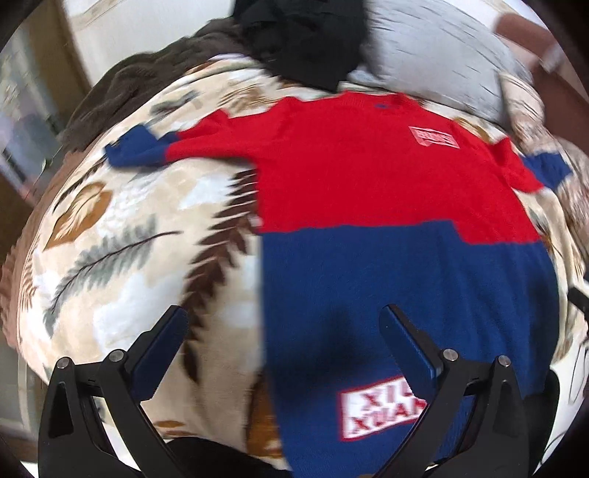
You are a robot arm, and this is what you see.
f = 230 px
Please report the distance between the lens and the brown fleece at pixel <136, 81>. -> The camera is 40.3cm from the brown fleece at pixel <136, 81>.
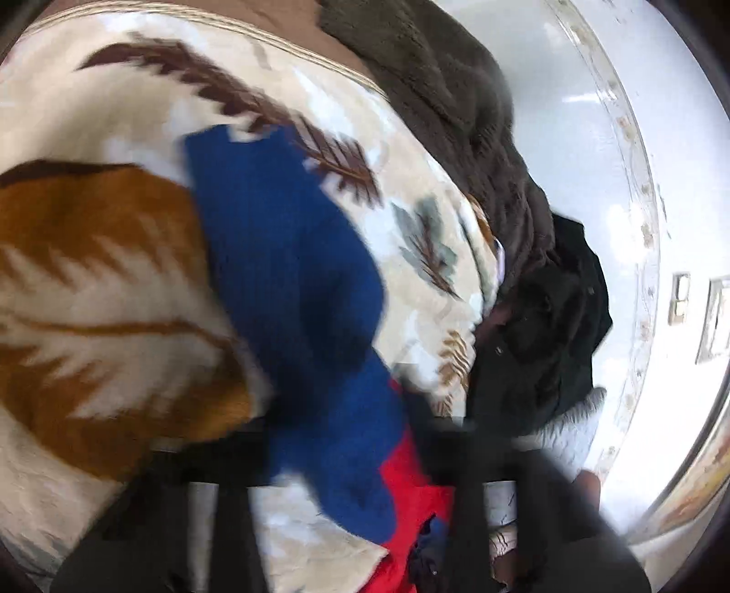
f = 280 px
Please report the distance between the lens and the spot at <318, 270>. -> The camera is 13.2cm from the spot at <318, 270>.
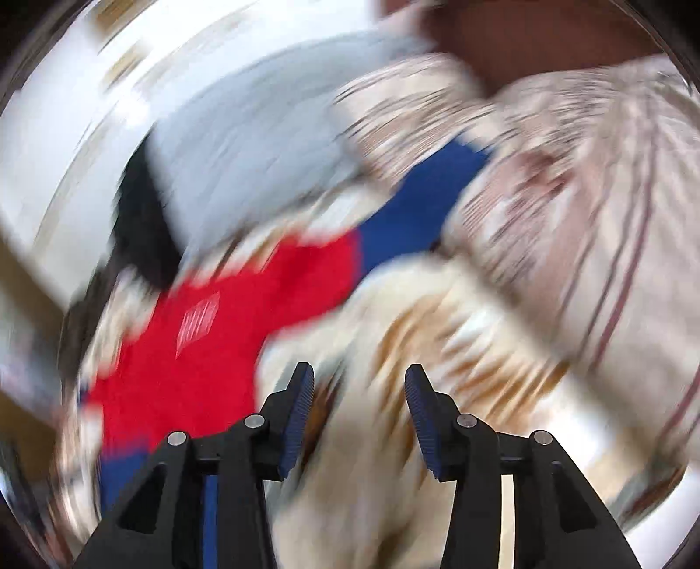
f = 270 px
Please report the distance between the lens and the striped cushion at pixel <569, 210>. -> The camera is 13.5cm from the striped cushion at pixel <569, 210>.
